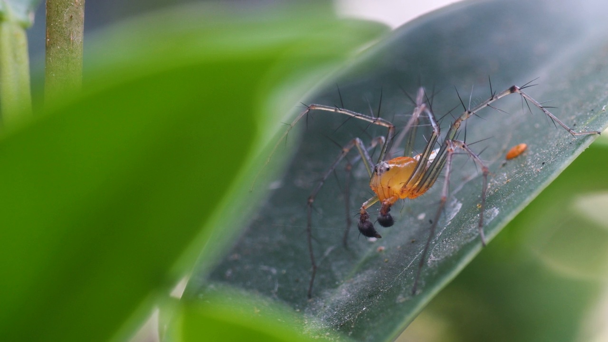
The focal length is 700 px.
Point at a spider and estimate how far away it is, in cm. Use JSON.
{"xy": [412, 168], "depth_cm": 3.2}
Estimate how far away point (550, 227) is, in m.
0.028
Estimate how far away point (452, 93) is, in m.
0.032
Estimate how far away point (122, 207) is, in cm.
1.7
